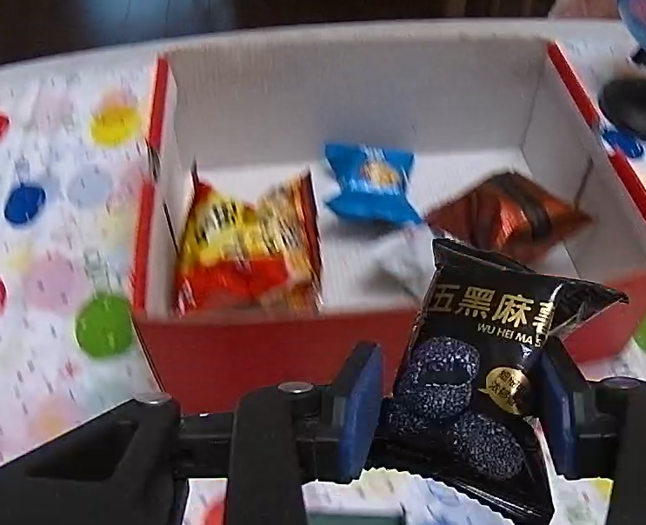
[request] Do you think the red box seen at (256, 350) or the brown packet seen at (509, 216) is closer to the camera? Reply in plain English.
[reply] Depth-wise, of the red box seen at (256, 350) and the brown packet seen at (509, 216), the nearer is the red box.
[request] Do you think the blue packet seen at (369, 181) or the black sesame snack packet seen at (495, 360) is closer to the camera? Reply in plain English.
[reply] Depth-wise, of the blue packet seen at (369, 181) and the black sesame snack packet seen at (495, 360), the nearer is the black sesame snack packet.
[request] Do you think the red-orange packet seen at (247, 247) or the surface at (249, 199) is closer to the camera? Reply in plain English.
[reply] Depth-wise, of the red-orange packet seen at (247, 247) and the surface at (249, 199), the nearer is the red-orange packet seen at (247, 247).
